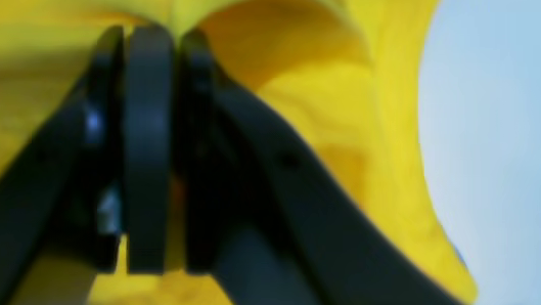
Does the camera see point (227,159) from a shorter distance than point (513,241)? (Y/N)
Y
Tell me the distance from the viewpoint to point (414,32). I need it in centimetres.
Maybe 21 centimeters.
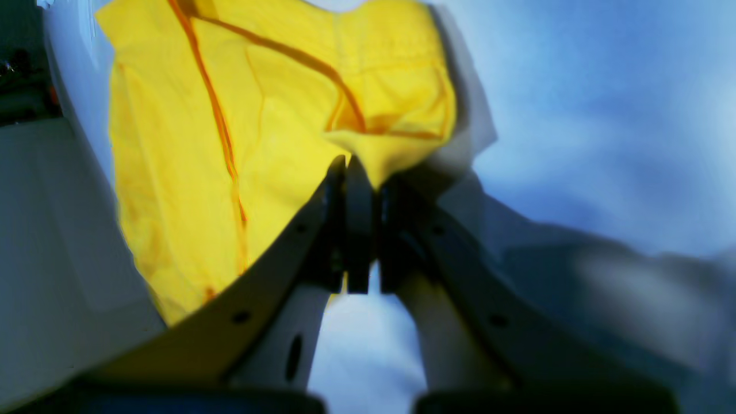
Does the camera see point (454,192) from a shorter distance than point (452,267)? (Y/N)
N
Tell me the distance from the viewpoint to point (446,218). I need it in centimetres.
Maybe 9 centimeters.
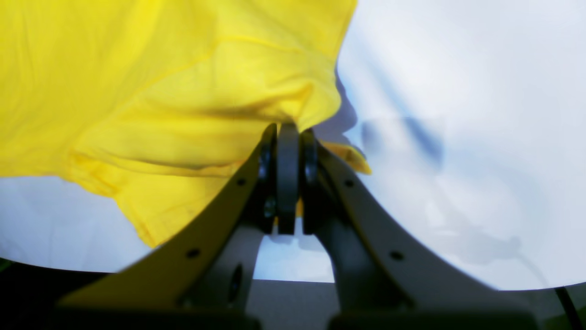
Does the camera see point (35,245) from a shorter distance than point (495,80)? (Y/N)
N
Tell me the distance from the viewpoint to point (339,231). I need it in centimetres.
Maybe 8 centimeters.
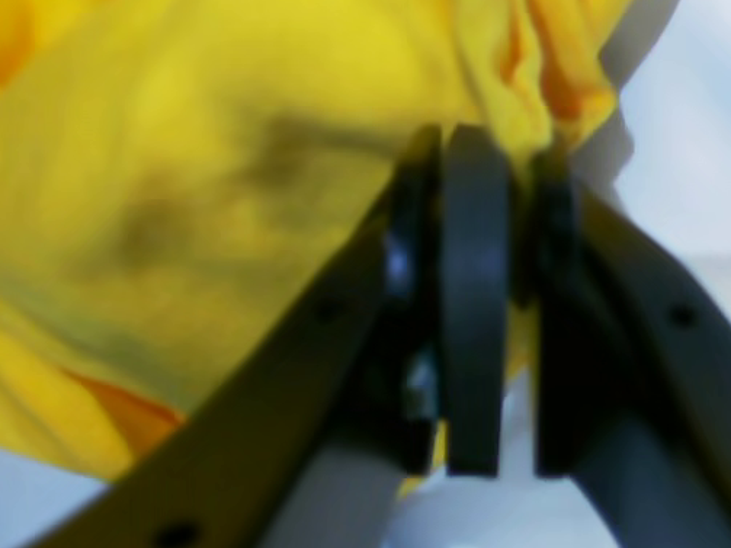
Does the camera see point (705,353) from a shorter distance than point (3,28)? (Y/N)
Y
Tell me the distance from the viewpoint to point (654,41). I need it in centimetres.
Maybe 16 centimeters.
